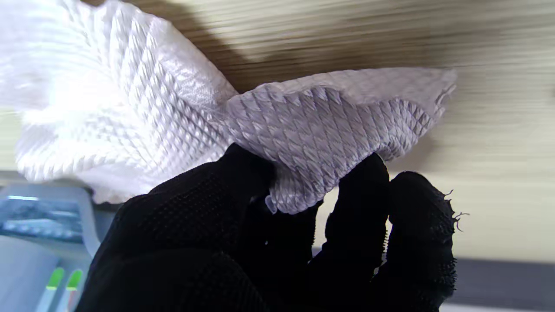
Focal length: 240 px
distance camera the spot at (110, 211)
Options: 43.9 centimetres | 13.5 centimetres | 24.3 centimetres

24.3 centimetres

Say the depth of the spot at (13, 191).
Options: 24.1 centimetres | 49.8 centimetres | 11.7 centimetres | 5.7 centimetres

24.1 centimetres

I need to know which is nearer the camera, the spot at (46, 217) or the spot at (500, 285).
Options: the spot at (46, 217) | the spot at (500, 285)

the spot at (46, 217)

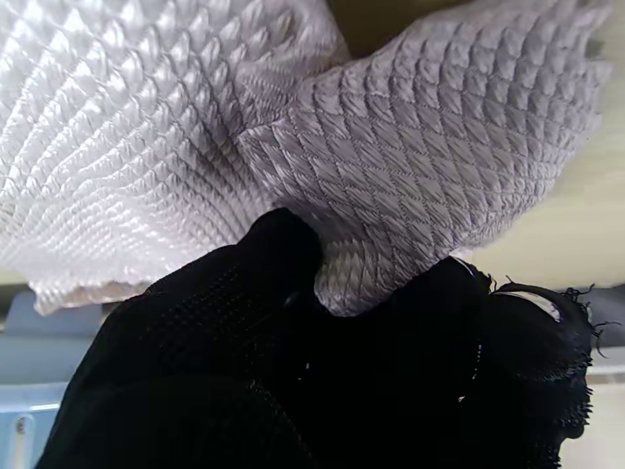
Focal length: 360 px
distance camera the spot at (74, 363)
Options: 19.1 centimetres | 10.8 centimetres

19.1 centimetres

Say the depth of the spot at (75, 335).
Options: 43.6 centimetres | 92.0 centimetres | 20.7 centimetres

20.7 centimetres

I need to know which is nearer the camera, the spot at (573, 240) or the spot at (11, 367).
Options: the spot at (573, 240) | the spot at (11, 367)

the spot at (11, 367)

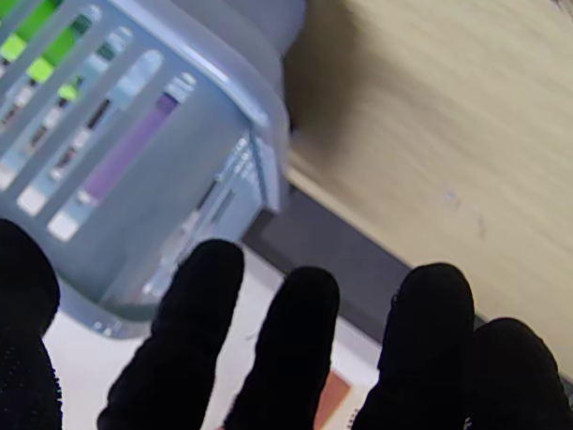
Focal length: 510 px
distance camera the rack at pixel (106, 112)
Options: 24.6 centimetres | 38.4 centimetres

24.6 centimetres

Say the depth of the spot at (487, 278).
Options: 45.6 centimetres | 70.1 centimetres

45.6 centimetres

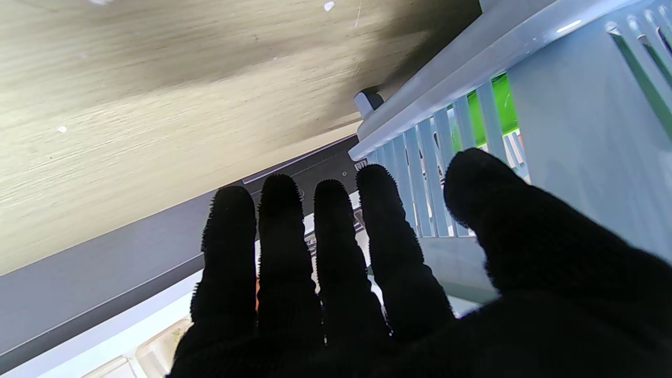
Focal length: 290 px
distance camera the rack at pixel (525, 132)
Options: 15.2 centimetres | 25.5 centimetres

15.2 centimetres

Say the depth of the spot at (110, 285).
Options: 21.5 centimetres | 45.0 centimetres

45.0 centimetres

